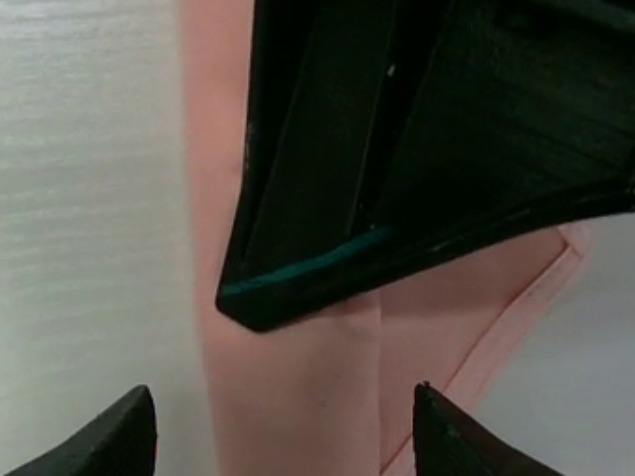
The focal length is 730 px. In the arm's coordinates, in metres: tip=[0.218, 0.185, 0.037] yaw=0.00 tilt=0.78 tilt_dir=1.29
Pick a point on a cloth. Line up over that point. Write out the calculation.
Cloth: pixel (312, 400)
Where the gripper would land: (261, 384)
Gap right in the image ≈ 0.012 m
Gap up in the image ≈ -0.004 m
Image right, in the arm's axes = (cos(yaw), sin(yaw)) = (cos(0.00), sin(0.00)) = (1.000, 0.000)
Image up, in the arm's axes = (-sin(yaw), cos(yaw)) = (0.000, 1.000)
Move = gap right × image right + gap up × image up = 0.012 × (1.000, 0.000) + (-0.004) × (0.000, 1.000) = (0.012, -0.004) m
Goal = tip + move = (0.218, 0.185) + (0.012, -0.004) = (0.230, 0.181) m
Length of the move = √(0.012² + (-0.004)²) = 0.013 m
Already lined up (within 0.02 m)? 0.013 < 0.02, so yes
